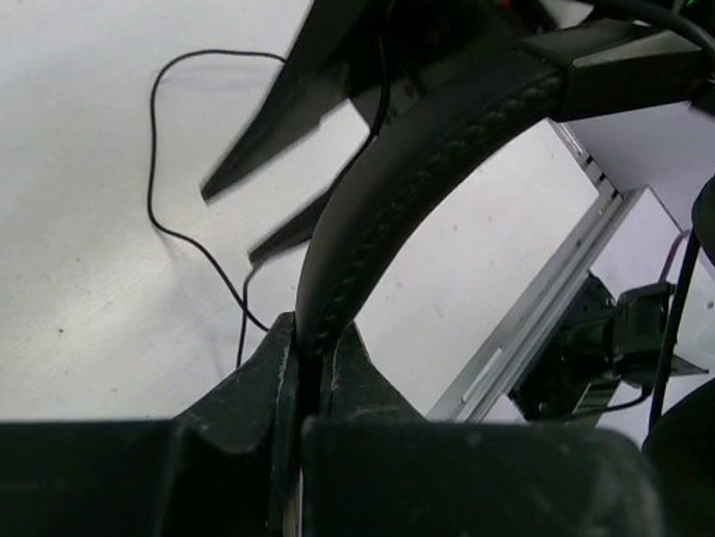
Question: quick check: pixel (445, 208) or the padded headband located at (422, 163) closer to cam?
Answer: Between pixel (445, 208) and the padded headband located at (422, 163), the one more in the foreground is the padded headband located at (422, 163).

Question: Tell me how far into the scene pixel (76, 2) sits, measured from the camera. [centimeters]
Answer: The camera sees pixel (76, 2) at a depth of 44.2 cm.

Question: Can you tell how far pixel (96, 7) is from the camera? [centimeters]
Answer: The image puts pixel (96, 7) at a depth of 44.9 cm.

Question: So how far away from us is pixel (33, 529) in this picture? [centimeters]
Answer: The depth of pixel (33, 529) is 3.1 cm.

Question: whether pixel (320, 184) is farther from the viewer than pixel (534, 65)
Yes or no?
Answer: Yes

Question: Pixel (419, 221) is how far from the camera? [centimeters]
Answer: The camera depth at pixel (419, 221) is 10.3 cm.

